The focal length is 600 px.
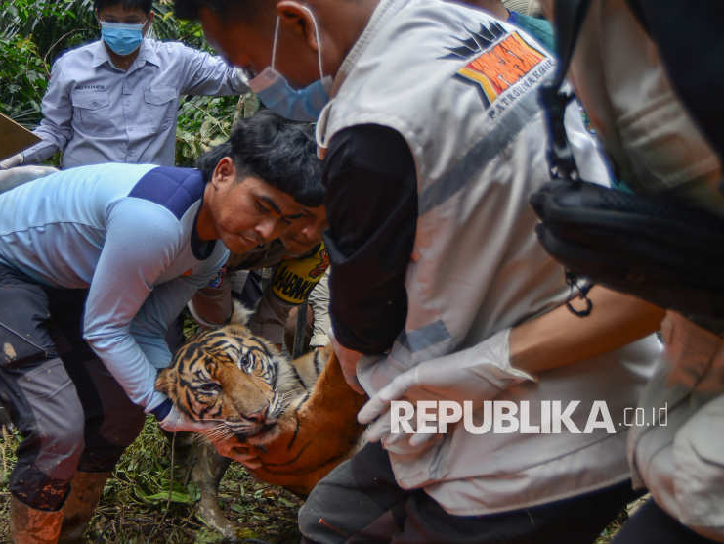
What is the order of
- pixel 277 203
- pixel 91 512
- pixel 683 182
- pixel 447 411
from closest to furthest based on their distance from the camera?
1. pixel 683 182
2. pixel 447 411
3. pixel 277 203
4. pixel 91 512

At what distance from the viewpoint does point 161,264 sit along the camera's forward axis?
9.05 feet

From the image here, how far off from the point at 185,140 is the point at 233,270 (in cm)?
224

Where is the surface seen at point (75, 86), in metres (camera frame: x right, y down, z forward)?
(-2.27, -1.47, 4.82)

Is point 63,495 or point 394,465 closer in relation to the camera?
point 394,465

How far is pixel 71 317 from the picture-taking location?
3.34 metres

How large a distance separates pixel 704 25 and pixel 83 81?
5.04 meters

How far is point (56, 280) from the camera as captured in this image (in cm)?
312

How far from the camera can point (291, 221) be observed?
2984 mm

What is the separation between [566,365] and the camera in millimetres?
1436

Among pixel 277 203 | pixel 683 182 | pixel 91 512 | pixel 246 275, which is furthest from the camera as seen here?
pixel 246 275

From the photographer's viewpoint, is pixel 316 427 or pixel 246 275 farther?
pixel 246 275

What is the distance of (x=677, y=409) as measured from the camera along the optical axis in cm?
115

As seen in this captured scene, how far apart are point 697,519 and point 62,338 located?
123 inches

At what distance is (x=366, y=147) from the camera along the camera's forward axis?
4.24 feet

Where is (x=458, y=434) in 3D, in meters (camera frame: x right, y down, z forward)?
(0.25, 0.42, 1.55)

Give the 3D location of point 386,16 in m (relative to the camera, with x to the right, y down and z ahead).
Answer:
(0.06, -0.62, 1.47)

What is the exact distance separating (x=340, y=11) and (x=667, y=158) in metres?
0.91

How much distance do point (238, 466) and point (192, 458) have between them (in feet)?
1.42

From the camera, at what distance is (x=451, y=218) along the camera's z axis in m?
1.34

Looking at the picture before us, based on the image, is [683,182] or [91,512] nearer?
[683,182]

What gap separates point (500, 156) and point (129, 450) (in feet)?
12.8

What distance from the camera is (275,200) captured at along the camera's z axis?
9.23 ft
